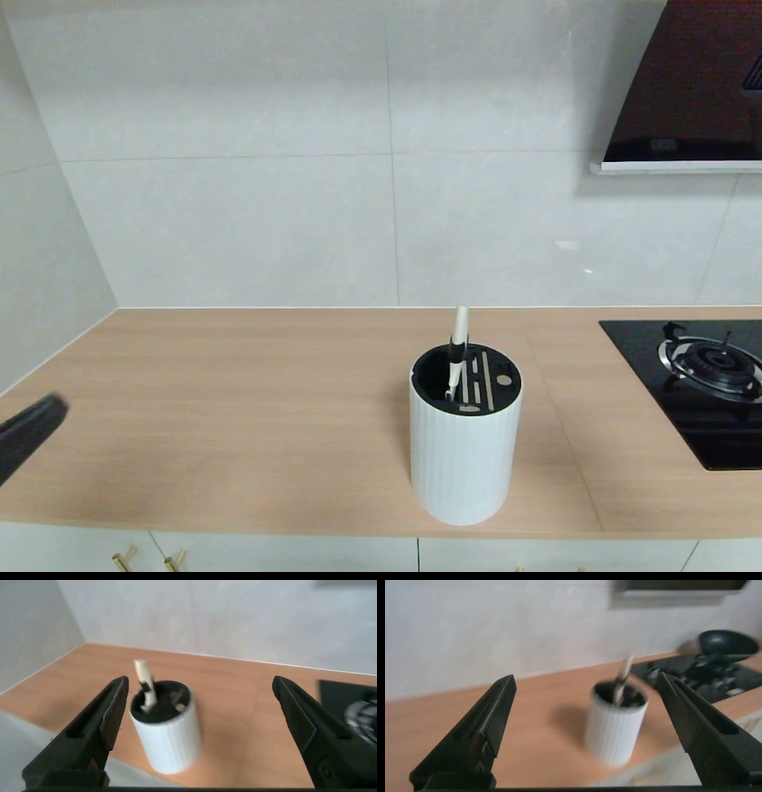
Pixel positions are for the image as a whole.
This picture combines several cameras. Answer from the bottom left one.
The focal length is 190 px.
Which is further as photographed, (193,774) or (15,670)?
(15,670)

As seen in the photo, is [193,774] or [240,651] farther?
[240,651]

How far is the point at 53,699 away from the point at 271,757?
0.922 m

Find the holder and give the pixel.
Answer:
(168, 736)

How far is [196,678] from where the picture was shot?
0.866m

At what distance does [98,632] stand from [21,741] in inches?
28.25

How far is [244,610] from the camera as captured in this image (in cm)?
74.0

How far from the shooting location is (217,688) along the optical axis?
0.791 metres

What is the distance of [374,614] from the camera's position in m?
0.603

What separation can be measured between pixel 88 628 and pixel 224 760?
1094 mm

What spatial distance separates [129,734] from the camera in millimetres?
639

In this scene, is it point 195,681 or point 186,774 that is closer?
point 186,774

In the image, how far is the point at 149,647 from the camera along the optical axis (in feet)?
3.461

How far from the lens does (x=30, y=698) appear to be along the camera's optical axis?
0.910m

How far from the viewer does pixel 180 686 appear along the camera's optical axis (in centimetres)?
49.4

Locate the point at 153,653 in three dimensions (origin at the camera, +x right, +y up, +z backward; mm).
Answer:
(-187, 181, -1064)

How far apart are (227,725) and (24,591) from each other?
112.7cm

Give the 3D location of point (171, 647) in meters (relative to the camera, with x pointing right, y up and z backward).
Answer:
(-0.080, 0.197, -0.995)
